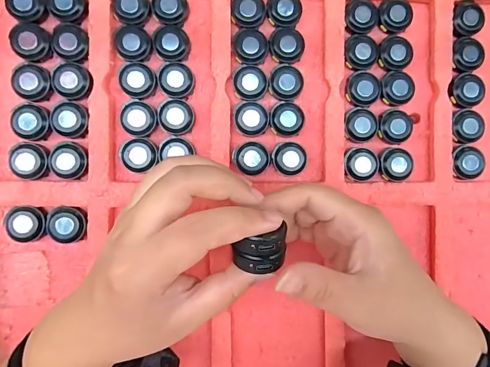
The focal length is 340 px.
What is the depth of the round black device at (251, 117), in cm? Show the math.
Edges: (234, 119), (268, 119)
Actual size ~ 2.9 cm
Apparent size = 268 - 234 = 34 px
Depth = focal length * actual size / apparent size = 340 * 2.9 / 34 = 29.0 cm
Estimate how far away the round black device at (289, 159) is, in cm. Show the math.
Edges: (272, 159), (306, 159)
Actual size ~ 2.9 cm
Apparent size = 306 - 272 = 34 px
Depth = focal length * actual size / apparent size = 340 * 2.9 / 34 = 29.0 cm
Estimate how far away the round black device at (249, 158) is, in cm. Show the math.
Edges: (233, 158), (269, 158)
Actual size ~ 3.1 cm
Apparent size = 269 - 233 = 36 px
Depth = focal length * actual size / apparent size = 340 * 3.1 / 36 = 29.3 cm
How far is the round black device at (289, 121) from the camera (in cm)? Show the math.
Edges: (270, 119), (304, 119)
Actual size ~ 2.9 cm
Apparent size = 304 - 270 = 34 px
Depth = focal length * actual size / apparent size = 340 * 2.9 / 34 = 29.0 cm
